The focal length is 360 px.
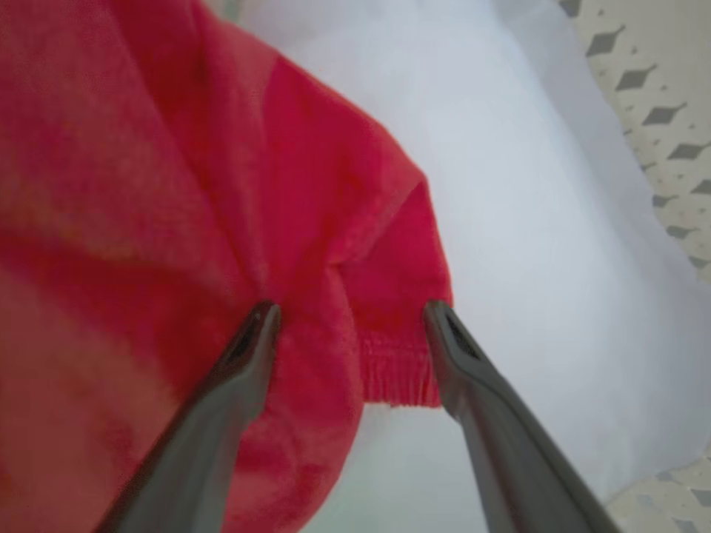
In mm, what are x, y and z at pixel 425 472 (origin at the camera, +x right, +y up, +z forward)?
(25, -75, 128)

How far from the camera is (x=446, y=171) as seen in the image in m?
0.125

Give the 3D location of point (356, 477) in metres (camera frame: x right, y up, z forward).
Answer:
(0.000, -0.074, 0.124)

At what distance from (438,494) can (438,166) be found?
11.8 cm

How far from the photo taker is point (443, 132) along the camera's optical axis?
0.126 meters

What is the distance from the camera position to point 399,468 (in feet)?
0.414

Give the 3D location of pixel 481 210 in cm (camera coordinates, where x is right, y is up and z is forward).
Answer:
(4.4, 1.9, 12.8)

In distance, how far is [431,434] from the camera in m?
0.128

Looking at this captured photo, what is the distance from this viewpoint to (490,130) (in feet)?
0.430

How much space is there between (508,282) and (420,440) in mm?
65

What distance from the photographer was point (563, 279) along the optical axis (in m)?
0.134

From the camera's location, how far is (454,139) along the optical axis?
4.98 inches

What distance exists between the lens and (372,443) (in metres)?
0.125

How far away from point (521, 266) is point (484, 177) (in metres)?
0.035

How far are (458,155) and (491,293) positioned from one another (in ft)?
0.163

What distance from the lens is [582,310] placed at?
136 millimetres
